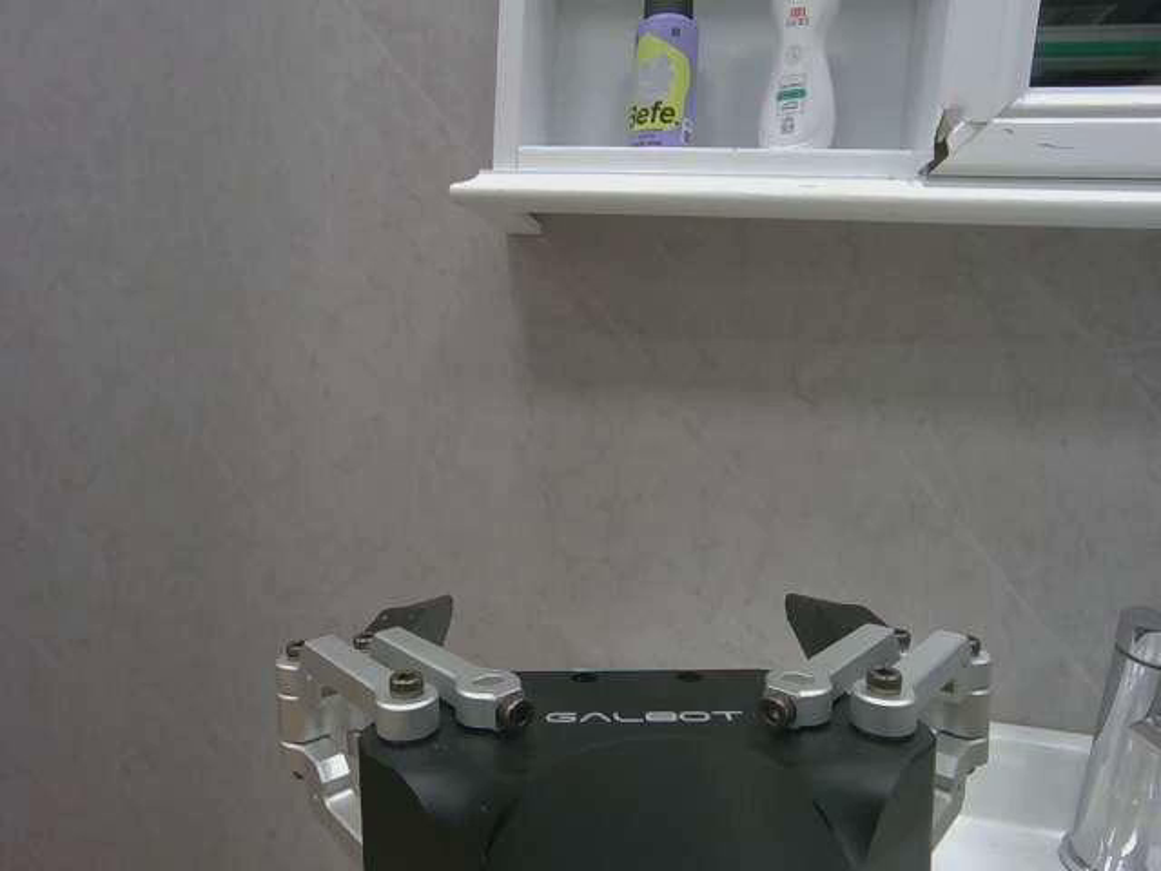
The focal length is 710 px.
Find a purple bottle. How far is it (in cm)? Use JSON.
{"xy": [663, 82], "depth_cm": 45.9}
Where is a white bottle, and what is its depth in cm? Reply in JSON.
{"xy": [799, 82], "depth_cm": 44.0}
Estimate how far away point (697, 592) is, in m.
0.572
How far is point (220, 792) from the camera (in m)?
0.680
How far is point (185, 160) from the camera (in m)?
0.600
